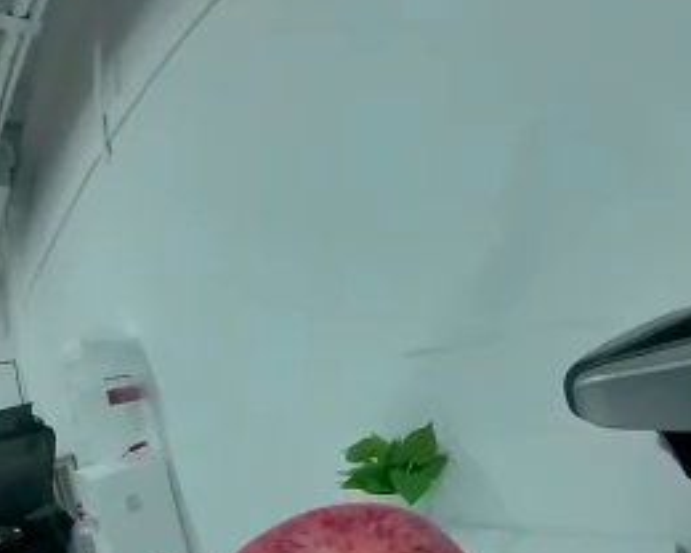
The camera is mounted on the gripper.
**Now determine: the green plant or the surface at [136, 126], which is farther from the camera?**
Of the green plant and the surface at [136, 126], the more remote from the camera is the surface at [136, 126].

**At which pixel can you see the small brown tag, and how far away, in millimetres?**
I can't find the small brown tag in this picture.

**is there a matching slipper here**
no

